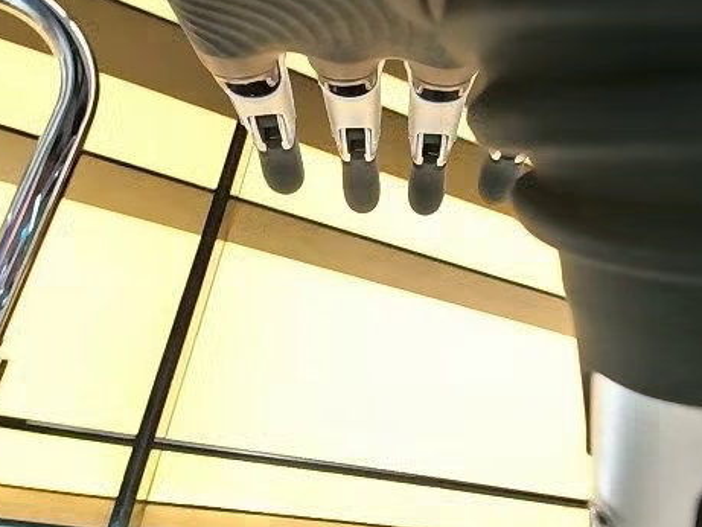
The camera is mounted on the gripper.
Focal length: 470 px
If I'm looking through this camera, how far away is the point at x=421, y=457? Use centimetres. Round it. Write numbers in words.
Sixty centimetres

If I'm looking through this camera, how far away is the point at x=692, y=284? Use centimetres. Round it. Write numbers in words.
Six centimetres

If I'm looking through this camera, how far away is the point at x=603, y=210? Use centimetres. Round it. Write numbers in words.
Six centimetres

If I'm looking through this camera, how far away is the point at x=626, y=504? Use centimetres. Round it. Write numbers in words.
Nine centimetres

If I'm looking through this camera, how far away is the point at x=418, y=2? Use centimetres. Round it. Write numbers in words.
Seven centimetres

If I'm looking through this camera, how far away is the point at x=436, y=41? Use centimetres. Round it. Write numbers in words.
Eight centimetres

Estimate how far from the lens the point at x=541, y=192 is. Use centimetres. Round it. Write numbers in words.
Seven centimetres

